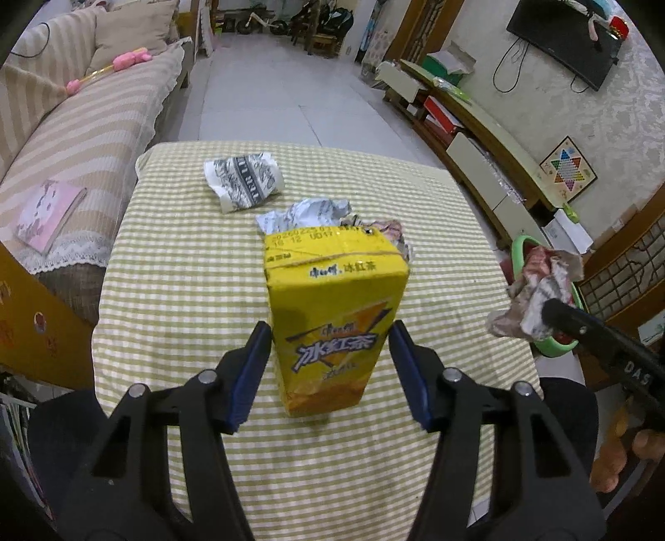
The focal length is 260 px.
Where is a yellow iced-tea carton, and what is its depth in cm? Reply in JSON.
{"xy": [336, 282], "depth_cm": 8.7}
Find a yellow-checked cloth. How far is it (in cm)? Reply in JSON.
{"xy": [185, 295], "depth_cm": 20.8}
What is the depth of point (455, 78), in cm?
137.7
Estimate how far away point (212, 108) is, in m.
1.15
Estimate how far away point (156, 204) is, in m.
0.25
